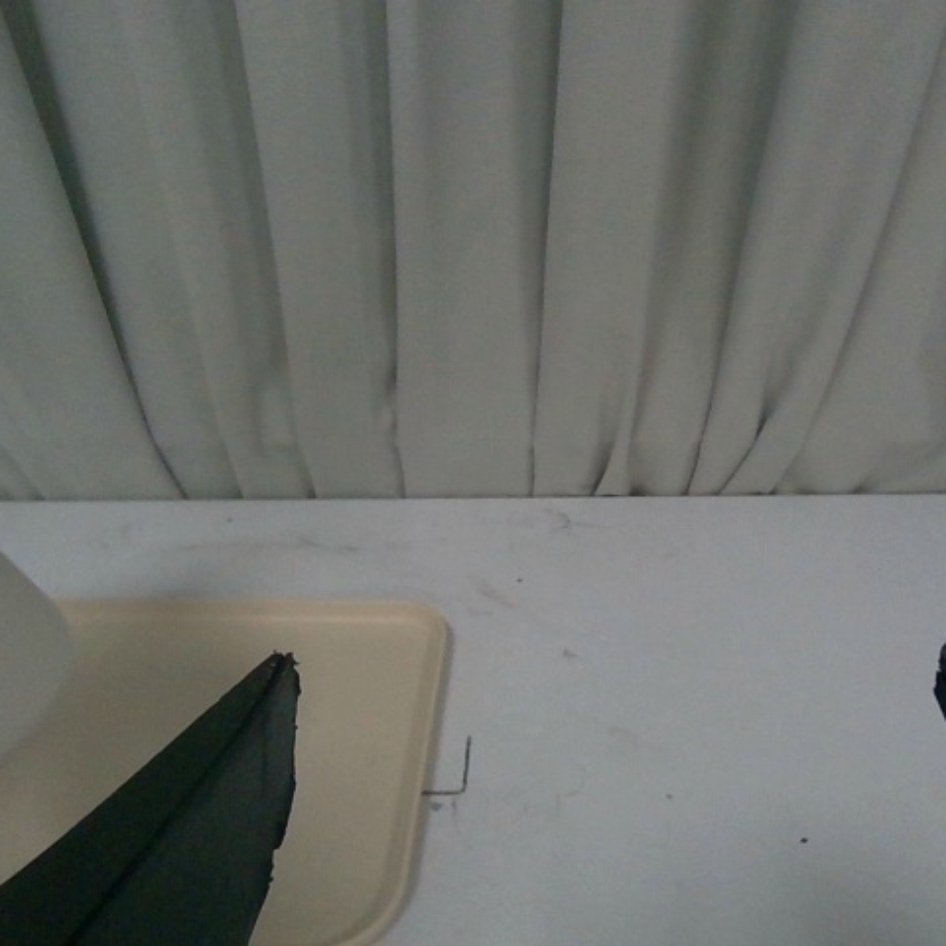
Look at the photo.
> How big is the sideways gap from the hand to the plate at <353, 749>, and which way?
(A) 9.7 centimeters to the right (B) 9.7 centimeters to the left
(B) 9.7 centimeters to the left
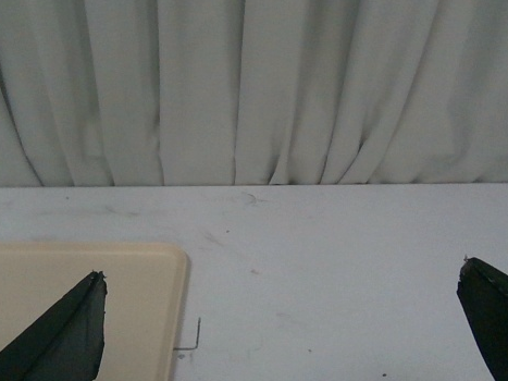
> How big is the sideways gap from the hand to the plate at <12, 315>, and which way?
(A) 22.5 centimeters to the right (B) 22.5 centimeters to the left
(B) 22.5 centimeters to the left
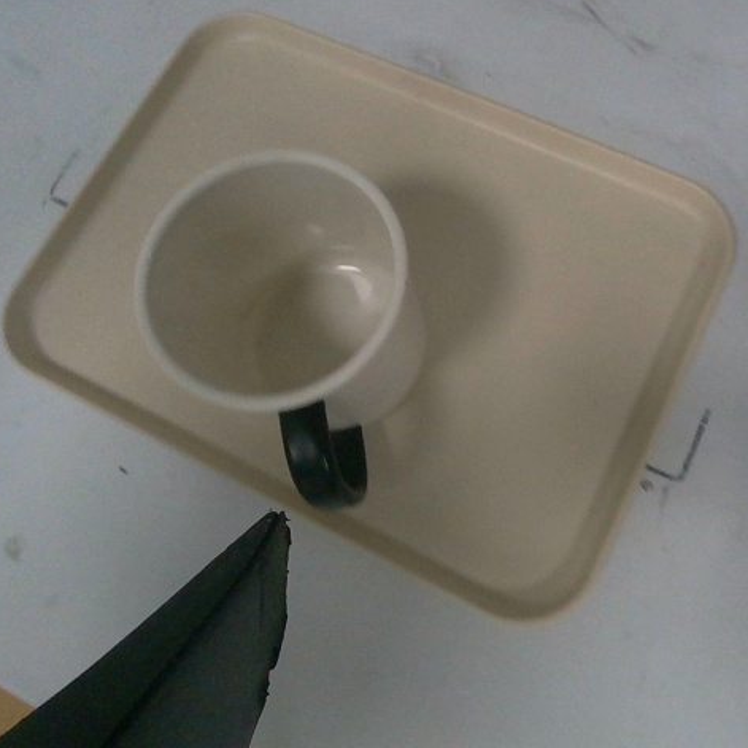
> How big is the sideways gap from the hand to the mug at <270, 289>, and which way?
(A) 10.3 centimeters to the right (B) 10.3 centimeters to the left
(B) 10.3 centimeters to the left
